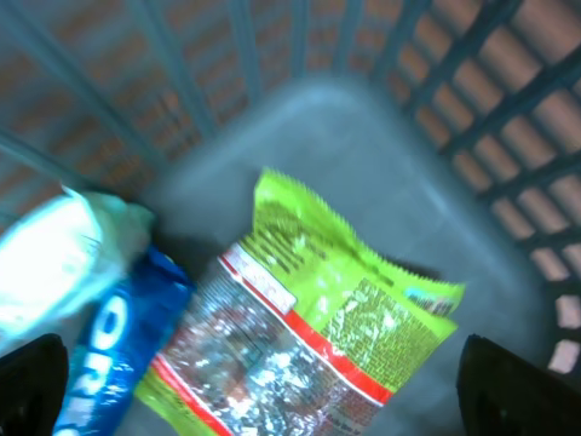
On which side of the blue packet does the gripper appear in the picture, right or left?
Answer:
right
To bring the grey basket at 141,98 into line with the stationary gripper, toward which side of the picture should it be moved?
Answer:
right
To place the grey basket at 141,98 at the blue packet, would a person move it down or up in the picture?
Answer:
down
